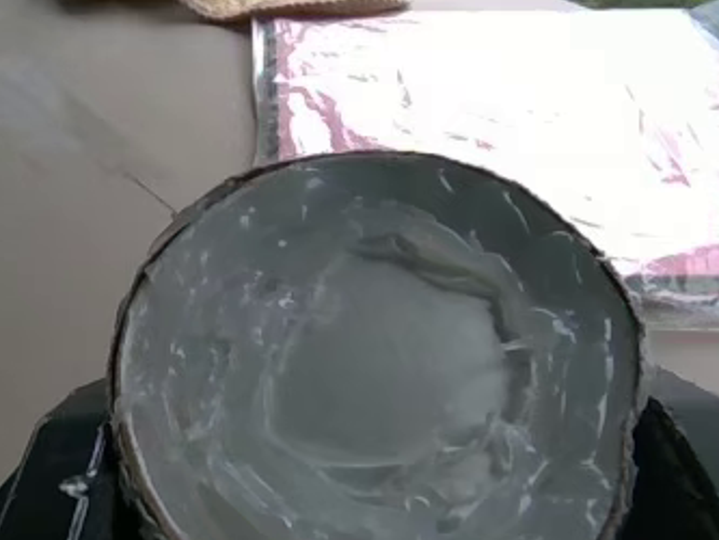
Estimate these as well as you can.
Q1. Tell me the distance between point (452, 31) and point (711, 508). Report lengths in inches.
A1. 19.1 in.

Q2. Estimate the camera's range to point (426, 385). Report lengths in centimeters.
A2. 7.8 cm.

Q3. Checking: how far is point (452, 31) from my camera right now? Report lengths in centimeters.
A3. 52.4 cm.

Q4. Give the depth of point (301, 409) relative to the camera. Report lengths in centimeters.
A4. 7.6 cm.

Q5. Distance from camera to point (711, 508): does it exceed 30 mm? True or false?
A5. True.

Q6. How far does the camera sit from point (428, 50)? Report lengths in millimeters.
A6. 504 mm.

